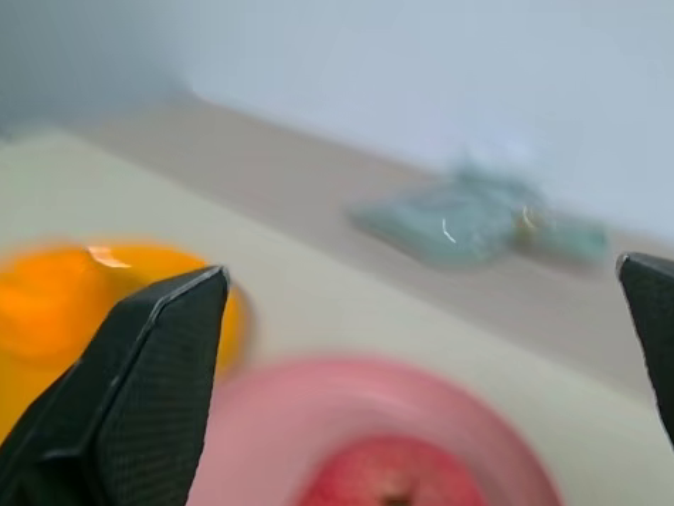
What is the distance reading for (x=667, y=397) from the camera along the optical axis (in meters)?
0.084

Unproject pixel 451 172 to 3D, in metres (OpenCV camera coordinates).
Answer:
(0.112, -0.078, 0.539)

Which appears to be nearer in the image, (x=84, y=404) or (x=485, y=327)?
(x=84, y=404)

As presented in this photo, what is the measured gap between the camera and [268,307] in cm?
39.1

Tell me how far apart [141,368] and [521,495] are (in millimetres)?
209

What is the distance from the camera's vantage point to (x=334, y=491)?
0.696 ft

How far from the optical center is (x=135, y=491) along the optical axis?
65 millimetres

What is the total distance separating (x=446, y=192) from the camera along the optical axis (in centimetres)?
49.0

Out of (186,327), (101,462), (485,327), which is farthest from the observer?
(485,327)

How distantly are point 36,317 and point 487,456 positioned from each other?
244mm

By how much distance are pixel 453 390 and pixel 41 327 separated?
0.223 meters

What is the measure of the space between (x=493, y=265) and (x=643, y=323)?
0.350 metres

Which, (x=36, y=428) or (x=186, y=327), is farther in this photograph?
(x=186, y=327)

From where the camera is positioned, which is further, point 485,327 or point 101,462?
point 485,327

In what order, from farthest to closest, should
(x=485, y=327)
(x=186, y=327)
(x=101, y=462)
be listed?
(x=485, y=327) → (x=186, y=327) → (x=101, y=462)

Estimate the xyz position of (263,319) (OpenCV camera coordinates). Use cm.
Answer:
(-4.9, 4.4, 37.9)

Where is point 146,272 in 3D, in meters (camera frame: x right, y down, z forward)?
(-0.134, 0.013, 0.402)

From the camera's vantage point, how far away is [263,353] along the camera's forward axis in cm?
34.7

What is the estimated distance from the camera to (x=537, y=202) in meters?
0.492

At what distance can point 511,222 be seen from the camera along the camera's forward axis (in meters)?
0.451

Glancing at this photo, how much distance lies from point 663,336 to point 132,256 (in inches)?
14.97

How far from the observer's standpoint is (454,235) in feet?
1.413

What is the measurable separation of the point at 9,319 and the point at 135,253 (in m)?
0.112
